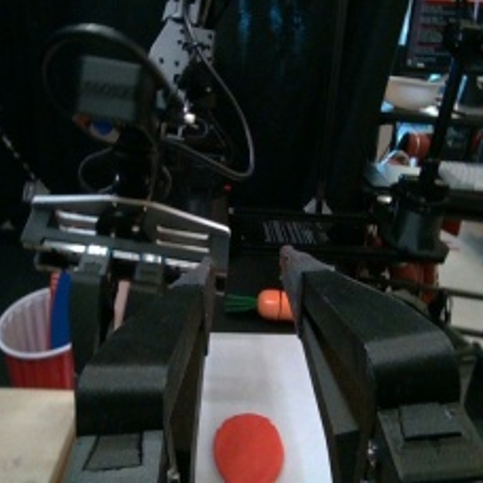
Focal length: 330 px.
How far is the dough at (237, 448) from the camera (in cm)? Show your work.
True span ≈ 6.9 cm
Opposite edges: (212, 448), (282, 448)
Span in the image = 282 - 212 = 70 px
Depth = focal length · true span / span in the image = 330 · 6.9 / 70 = 32.5 cm
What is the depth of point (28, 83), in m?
0.741
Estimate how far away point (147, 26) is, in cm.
71.0
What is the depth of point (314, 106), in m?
0.745
